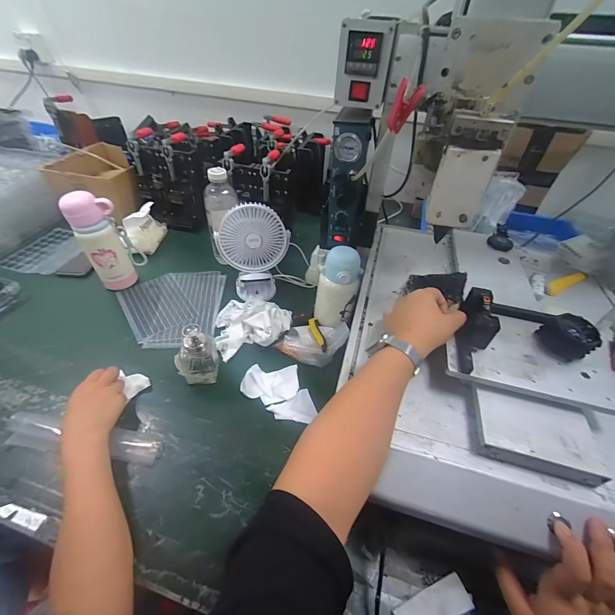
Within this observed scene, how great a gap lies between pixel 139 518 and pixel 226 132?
1034 mm

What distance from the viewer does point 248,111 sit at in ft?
3.73

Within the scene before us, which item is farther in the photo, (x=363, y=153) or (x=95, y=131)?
(x=95, y=131)

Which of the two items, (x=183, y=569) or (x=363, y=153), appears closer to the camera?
(x=183, y=569)

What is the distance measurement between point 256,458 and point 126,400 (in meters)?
0.24

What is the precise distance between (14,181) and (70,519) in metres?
0.92

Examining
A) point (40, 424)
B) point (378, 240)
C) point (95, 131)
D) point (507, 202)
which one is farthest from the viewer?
point (95, 131)

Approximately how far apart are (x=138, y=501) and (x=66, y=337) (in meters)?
0.38

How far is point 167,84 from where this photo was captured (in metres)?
1.12

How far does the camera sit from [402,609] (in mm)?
344

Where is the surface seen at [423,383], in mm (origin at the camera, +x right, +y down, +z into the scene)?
(157, 103, 405)

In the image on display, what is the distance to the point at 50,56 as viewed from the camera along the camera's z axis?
3.614ft

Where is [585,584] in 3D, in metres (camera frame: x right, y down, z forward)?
(0.253, 0.252, 0.273)

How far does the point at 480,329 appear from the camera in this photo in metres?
0.38

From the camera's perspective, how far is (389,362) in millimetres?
339

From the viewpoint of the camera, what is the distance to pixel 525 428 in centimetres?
33.6

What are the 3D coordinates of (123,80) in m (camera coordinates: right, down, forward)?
(-0.684, -0.847, 1.118)

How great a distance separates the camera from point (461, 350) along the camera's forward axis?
38.7 centimetres

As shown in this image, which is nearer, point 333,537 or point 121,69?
point 333,537

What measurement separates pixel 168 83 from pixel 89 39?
27.6 centimetres

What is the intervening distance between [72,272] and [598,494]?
1025mm

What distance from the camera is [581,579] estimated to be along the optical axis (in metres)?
0.27

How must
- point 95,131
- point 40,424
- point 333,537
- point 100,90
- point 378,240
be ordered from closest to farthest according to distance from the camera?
point 333,537, point 40,424, point 378,240, point 95,131, point 100,90
